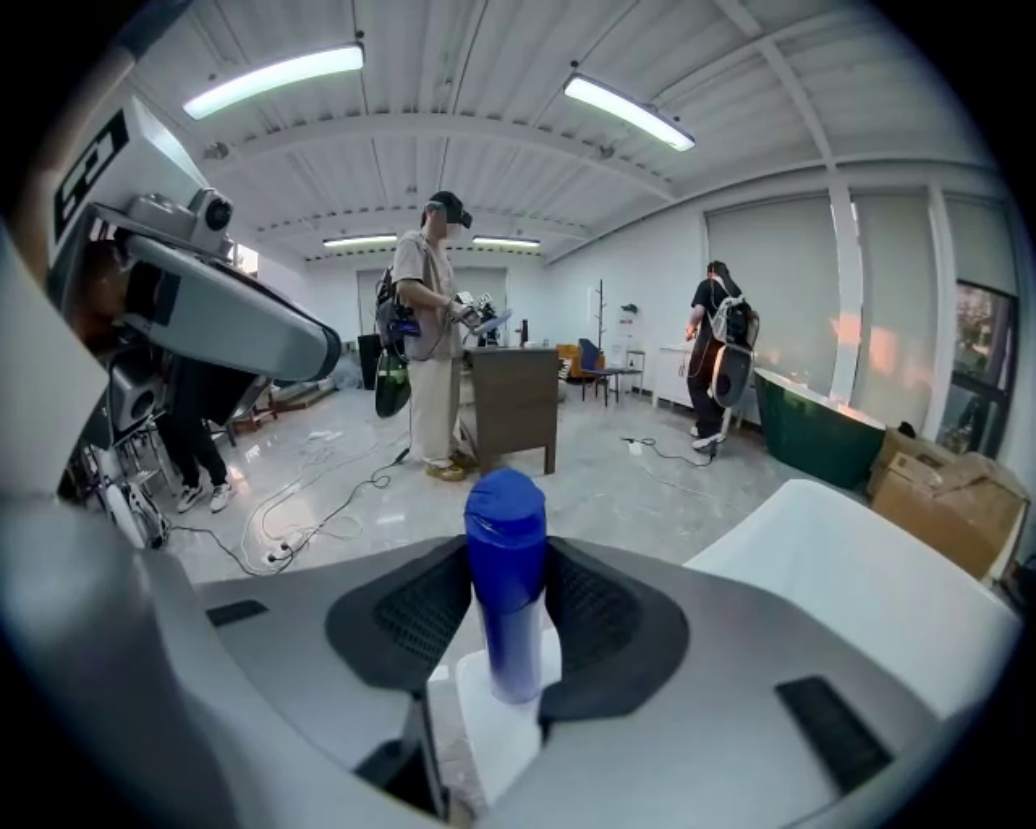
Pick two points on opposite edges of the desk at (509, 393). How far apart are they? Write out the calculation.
True size: about 56.9 cm
Edge pixels: (508, 454), (511, 349)
Size in pixels = sqrt((511 - 508)^2 + (454 - 349)^2) = 105 px
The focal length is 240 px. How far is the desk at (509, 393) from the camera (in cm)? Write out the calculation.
Depth = focal length * true size / size in pixels = 240 * 56.9 / 105 = 130.1 cm
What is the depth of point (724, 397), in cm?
150.7
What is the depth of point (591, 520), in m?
1.086
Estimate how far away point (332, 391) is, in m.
4.314
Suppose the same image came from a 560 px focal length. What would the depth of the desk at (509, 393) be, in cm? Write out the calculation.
Depth = focal length * true size / size in pixels = 560 * 56.9 / 105 = 303.5 cm
